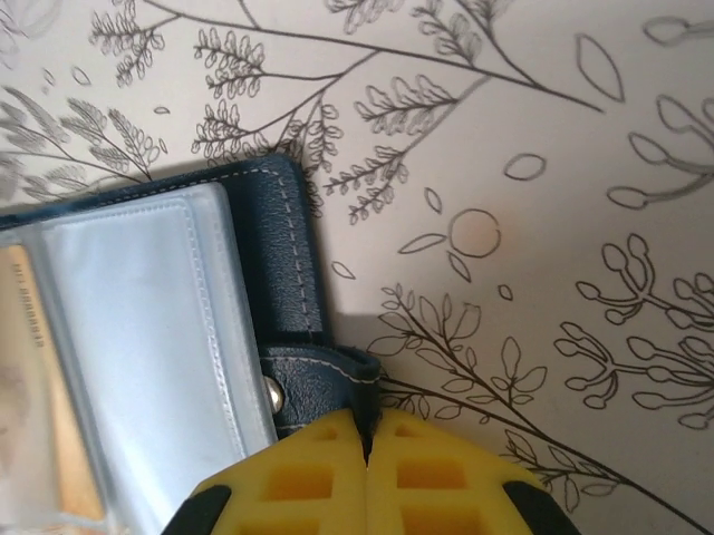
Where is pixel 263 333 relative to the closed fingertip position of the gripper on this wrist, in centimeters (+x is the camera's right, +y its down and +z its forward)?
(-2.3, -2.1, 0.4)

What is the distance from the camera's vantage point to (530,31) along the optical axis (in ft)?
0.22

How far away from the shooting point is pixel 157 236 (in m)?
0.10

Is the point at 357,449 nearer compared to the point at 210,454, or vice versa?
the point at 357,449

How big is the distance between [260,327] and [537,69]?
0.238ft

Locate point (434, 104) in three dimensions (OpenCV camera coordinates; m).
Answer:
(0.013, -0.028, 0.075)

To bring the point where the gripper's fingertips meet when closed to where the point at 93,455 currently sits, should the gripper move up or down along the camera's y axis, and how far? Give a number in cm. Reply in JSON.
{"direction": "down", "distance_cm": 2.0}

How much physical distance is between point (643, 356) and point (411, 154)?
51 millimetres

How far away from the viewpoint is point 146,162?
10.8 cm

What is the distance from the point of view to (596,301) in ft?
0.23

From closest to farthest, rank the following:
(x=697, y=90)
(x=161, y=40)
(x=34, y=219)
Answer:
(x=697, y=90), (x=161, y=40), (x=34, y=219)

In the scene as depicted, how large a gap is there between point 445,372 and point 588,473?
0.03 metres

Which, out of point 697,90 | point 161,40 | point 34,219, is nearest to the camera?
point 697,90

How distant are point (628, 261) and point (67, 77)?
0.14 metres

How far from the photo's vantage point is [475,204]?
7.6 centimetres

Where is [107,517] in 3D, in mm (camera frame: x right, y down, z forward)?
(-78, 77, 133)

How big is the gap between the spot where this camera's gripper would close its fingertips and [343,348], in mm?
19

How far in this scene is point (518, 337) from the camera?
0.255ft

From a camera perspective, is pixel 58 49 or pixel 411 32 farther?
pixel 58 49

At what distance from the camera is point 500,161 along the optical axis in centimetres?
7.3

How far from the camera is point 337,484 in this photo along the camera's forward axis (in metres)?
0.06

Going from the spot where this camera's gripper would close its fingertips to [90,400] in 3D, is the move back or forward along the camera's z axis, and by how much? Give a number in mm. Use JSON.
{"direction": "forward", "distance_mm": 30}

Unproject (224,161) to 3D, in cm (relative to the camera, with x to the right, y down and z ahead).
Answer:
(-3.0, -2.4, 9.7)

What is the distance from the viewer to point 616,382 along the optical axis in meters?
0.07

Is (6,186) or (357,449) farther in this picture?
(6,186)

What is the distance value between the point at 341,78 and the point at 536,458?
80 mm
